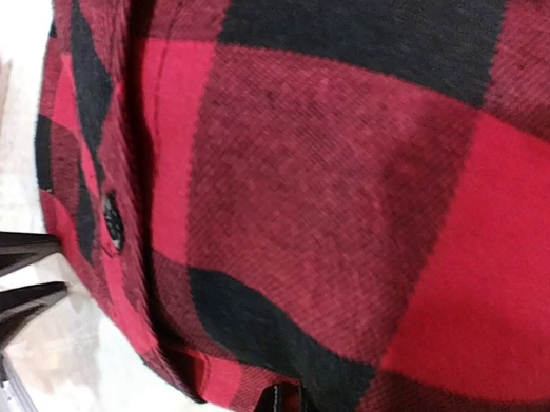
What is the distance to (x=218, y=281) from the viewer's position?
66mm

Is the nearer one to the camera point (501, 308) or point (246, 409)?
point (501, 308)

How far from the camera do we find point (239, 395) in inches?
3.80

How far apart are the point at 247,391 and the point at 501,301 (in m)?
0.076

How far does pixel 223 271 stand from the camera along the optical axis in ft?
0.208

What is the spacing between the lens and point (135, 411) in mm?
161

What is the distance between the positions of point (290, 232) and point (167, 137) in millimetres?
27

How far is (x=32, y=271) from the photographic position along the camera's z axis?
230 mm

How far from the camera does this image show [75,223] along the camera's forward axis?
14.3 cm

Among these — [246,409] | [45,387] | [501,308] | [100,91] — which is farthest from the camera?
[45,387]

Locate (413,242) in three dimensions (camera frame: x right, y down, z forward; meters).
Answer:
(0.019, 0.005, 0.047)

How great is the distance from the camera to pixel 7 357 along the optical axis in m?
0.331

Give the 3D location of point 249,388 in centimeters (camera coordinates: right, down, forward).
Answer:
(-0.8, 5.2, 9.3)

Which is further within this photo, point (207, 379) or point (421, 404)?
point (207, 379)

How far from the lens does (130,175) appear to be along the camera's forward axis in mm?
66

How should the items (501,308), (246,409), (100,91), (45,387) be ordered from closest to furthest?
(501,308) < (100,91) < (246,409) < (45,387)

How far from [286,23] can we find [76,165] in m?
0.128

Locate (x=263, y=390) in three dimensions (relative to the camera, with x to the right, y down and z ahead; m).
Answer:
(-0.003, 0.050, 0.089)

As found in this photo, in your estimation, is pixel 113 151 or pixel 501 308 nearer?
pixel 501 308

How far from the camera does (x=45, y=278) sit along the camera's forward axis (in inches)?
8.41

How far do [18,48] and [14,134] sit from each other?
0.094 m

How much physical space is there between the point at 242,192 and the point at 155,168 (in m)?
0.020

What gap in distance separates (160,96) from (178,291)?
0.040m
